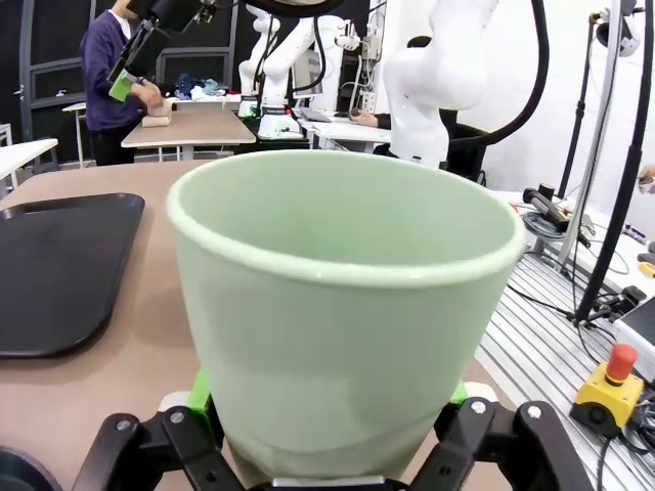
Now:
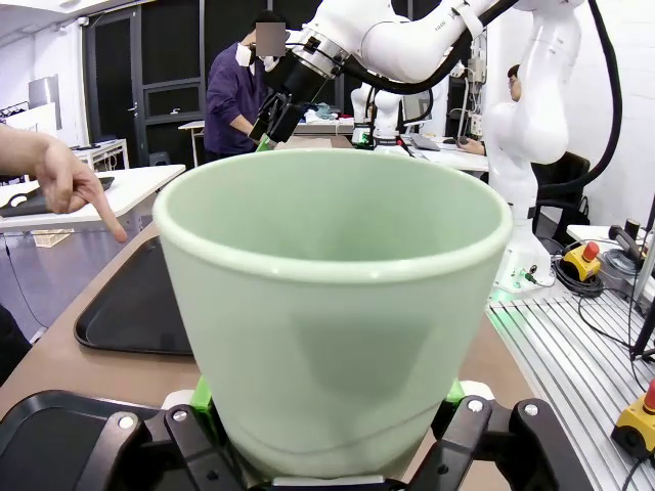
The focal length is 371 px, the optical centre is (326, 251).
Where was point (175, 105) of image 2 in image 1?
[61, 87]
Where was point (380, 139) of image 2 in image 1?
[267, 108]
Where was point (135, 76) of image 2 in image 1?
[23, 56]
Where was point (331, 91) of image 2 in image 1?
[218, 67]
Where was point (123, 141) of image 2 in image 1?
[7, 126]
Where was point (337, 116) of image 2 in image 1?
[224, 92]
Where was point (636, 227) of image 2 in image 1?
[550, 192]
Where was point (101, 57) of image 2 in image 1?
out of view
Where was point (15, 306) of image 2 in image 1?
out of view
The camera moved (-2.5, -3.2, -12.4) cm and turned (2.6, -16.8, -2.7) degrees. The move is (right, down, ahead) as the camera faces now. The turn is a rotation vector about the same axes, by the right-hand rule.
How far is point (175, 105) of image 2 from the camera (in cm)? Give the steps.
Match in image 1: (61, 87)
Lens distortion: too large to triangulate
Depth by eye ≈ 424.0 cm
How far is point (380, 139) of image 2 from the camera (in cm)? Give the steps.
Match in image 1: (267, 108)
Lens distortion: too large to triangulate
Depth by eye ≈ 180.1 cm
